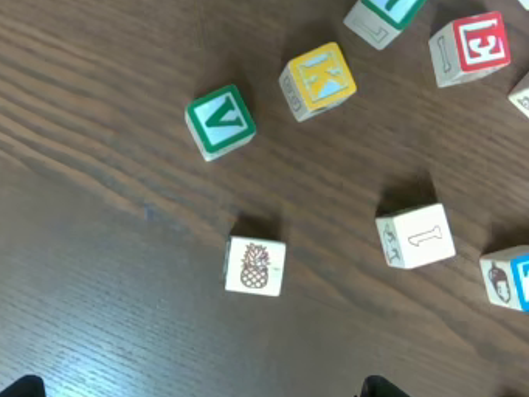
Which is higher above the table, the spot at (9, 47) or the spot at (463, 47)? The spot at (463, 47) is higher.
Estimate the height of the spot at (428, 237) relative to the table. Its height is 3.0cm.
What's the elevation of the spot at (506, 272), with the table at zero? Its height is 2.5cm.
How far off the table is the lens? It's 30.5cm up.
